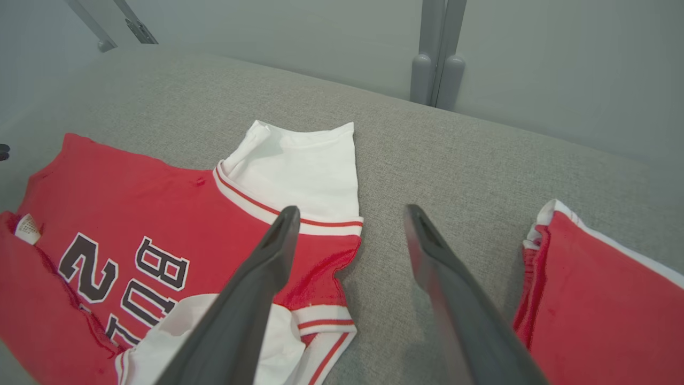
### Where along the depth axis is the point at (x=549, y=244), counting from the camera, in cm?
14.6 cm from the camera.

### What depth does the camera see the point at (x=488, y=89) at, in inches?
I'd say 20.4 in.

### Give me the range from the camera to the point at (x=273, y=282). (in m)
It's roughly 0.079 m from the lens.

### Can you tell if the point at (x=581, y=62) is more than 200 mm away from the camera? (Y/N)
Y

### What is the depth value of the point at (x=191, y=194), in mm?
261 mm from the camera.

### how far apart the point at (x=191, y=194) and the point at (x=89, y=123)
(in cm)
The distance is about 25.0 cm.

